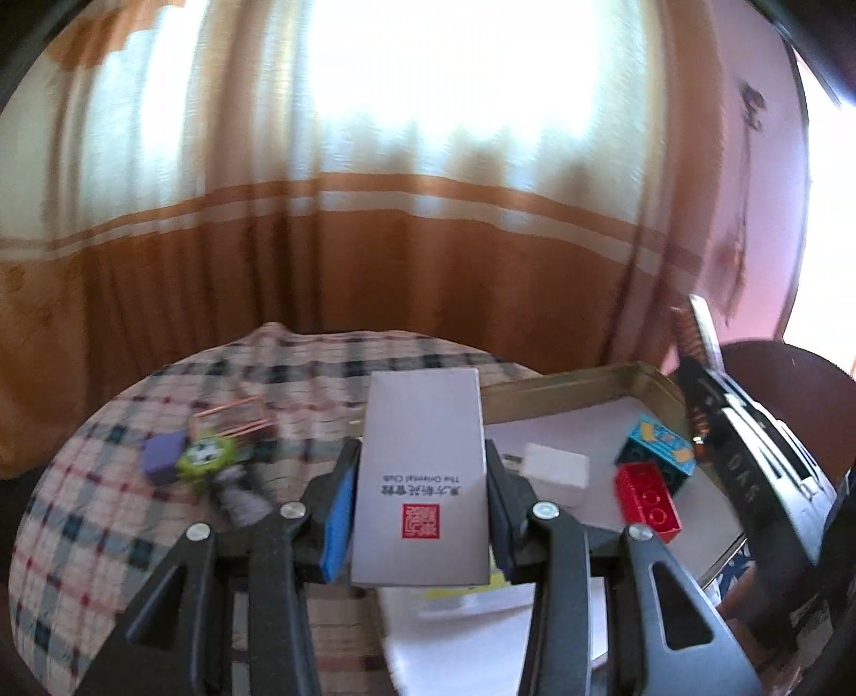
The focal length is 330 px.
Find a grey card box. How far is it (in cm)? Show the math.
Position in the image: (422, 482)
Edges: (357, 478), (486, 478)
Size in the image = 486 - 357 = 129 px
True size ~ 4.0 cm
Distance = focal length * true size / size in the image = 330 * 4.0 / 129 = 10.2 cm
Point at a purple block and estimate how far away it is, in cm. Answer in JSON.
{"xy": [162, 455], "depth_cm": 18.9}
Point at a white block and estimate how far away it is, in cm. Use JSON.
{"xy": [556, 466], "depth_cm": 20.2}
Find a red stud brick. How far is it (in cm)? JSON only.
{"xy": [650, 506], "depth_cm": 16.3}
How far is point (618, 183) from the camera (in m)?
0.370
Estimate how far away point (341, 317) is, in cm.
58.4
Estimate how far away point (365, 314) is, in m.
0.589
